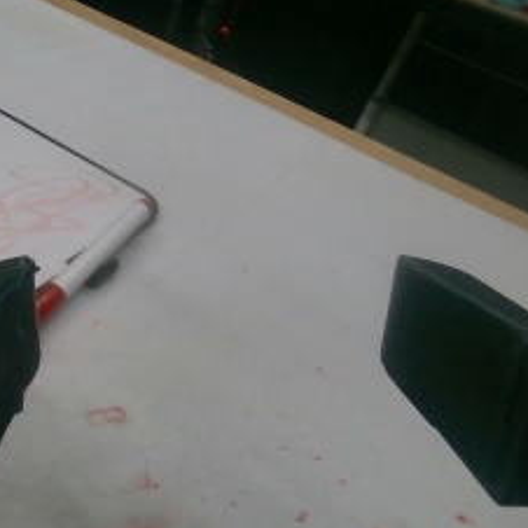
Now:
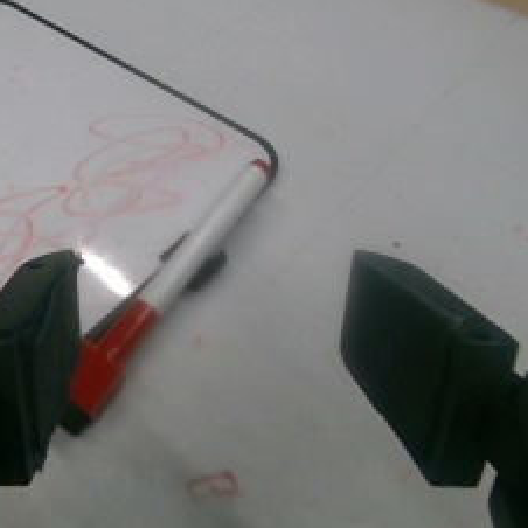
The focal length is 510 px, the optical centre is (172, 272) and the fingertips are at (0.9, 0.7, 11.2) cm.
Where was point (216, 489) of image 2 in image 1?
[109, 418]
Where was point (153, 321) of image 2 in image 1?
[60, 302]
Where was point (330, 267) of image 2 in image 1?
[196, 280]
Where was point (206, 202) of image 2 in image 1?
[103, 228]
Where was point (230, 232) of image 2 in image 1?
[119, 249]
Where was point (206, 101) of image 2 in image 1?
[104, 163]
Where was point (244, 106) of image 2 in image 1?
[133, 171]
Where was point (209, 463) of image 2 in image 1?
[104, 401]
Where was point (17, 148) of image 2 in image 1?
out of view
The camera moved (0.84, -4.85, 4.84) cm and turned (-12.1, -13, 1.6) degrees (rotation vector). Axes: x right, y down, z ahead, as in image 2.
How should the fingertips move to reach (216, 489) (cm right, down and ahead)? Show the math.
In image 1: (109, 418)
Lens distortion: small
Corrected for the turn = (109, 418) rotated by (12.1, 13, -1.6) degrees = (228, 306)
Parallax in y = 306 − 489 = -183 px
Pixels from centre = 306 − 272 = 34 px
Depth = (focal length × move down − pixels from centre × move ahead) ÷ parallax = (510 × (-4.85) − 34 × 4.84) ÷ (-183) = (-2473.5 − 164.56) ÷ (-183) = -2638.06 ÷ (-183) = 14.4 cm
Right of the camera = (x − centre x) × depth ÷ focal length = (216 − 172) × 14.4 ÷ 510 = 1.2 cm
Down from the camera = (y − centre y) × depth ÷ focal length = (489 − 272) × 14.4 ÷ 510 = 6.1 cm
Offset = (right, down, depth) − fingertips = (1.2, 6.1, 14.4) − (0.9, 0.7, 11.2) = (0.3, 5.4, 3.2) cm
Would closing now pinch that exact spot? no
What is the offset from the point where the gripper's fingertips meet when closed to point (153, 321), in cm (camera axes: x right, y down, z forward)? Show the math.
In image 1: (60, 302)
Lens distortion: small
Corrected for the turn = (60, 302) rotated by (12.1, 13, -1.6) degrees = (177, 195)
Parallax in y = 195 − 321 = -126 px
Pixels from centre = 195 − 272 = -77 px
Depth = (focal length × move down − pixels from centre × move ahead) ÷ parallax = (510 × (-4.85) − (-77) × 4.84) ÷ (-126) = (-2473.5 − (-372.68)) ÷ (-126) = -2100.82 ÷ (-126) = 16.7 cm
Right of the camera = (x − centre x) × depth ÷ focal length = (153 − 172) × 16.7 ÷ 510 = -0.6 cm
Down from the camera = (y − centre y) × depth ÷ focal length = (321 − 272) × 16.7 ÷ 510 = 1.6 cm
Offset = (right, down, depth) − fingertips = (-0.6, 1.6, 16.7) − (0.9, 0.7, 11.2) = (-1.5, 0.9, 5.5) cm
Would closing now pinch that exact spot? no
